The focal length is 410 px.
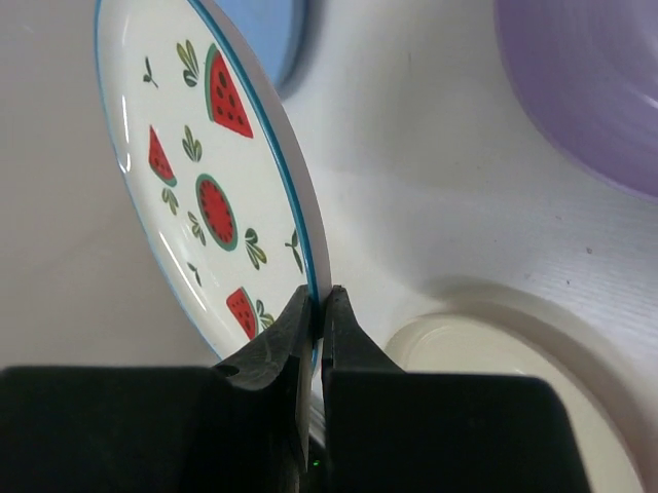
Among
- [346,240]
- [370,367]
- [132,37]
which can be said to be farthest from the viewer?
[346,240]

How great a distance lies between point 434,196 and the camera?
0.289 m

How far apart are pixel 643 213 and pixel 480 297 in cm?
11.3

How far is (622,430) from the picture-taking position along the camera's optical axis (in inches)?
8.95

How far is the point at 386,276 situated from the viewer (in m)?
0.354

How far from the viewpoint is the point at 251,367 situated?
2.97 inches

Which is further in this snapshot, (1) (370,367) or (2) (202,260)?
(2) (202,260)

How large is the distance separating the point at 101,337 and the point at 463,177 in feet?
1.923

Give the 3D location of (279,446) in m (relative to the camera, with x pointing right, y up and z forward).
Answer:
(-0.009, -0.031, 0.061)

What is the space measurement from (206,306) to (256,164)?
0.448 ft

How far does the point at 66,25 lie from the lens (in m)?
0.484

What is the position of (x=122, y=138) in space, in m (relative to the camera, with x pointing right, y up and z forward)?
(-0.133, 0.065, 0.247)

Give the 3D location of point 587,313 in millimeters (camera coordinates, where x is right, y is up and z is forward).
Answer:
(141, -40, 225)

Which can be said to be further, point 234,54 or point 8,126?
point 8,126

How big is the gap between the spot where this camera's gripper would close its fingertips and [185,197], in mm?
120

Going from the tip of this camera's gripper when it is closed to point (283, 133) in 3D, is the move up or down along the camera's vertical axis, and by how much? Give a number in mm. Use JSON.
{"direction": "up", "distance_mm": 51}

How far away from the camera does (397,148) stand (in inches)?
11.99

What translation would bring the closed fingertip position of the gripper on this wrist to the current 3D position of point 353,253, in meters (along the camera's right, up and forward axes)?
(0.020, 0.010, 0.233)

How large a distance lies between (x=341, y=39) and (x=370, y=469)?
0.341m

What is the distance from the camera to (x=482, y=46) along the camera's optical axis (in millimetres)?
232

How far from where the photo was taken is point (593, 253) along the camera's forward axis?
0.215 m

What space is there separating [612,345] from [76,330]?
0.647m

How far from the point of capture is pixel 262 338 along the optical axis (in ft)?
0.308

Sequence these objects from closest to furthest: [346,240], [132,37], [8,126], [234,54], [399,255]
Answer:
[234,54]
[132,37]
[399,255]
[346,240]
[8,126]

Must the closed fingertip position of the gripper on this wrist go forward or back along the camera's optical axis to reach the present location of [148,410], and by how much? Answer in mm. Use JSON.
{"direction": "back", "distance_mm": 118}

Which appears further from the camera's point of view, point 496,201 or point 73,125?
point 73,125

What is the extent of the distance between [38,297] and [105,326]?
0.323 ft
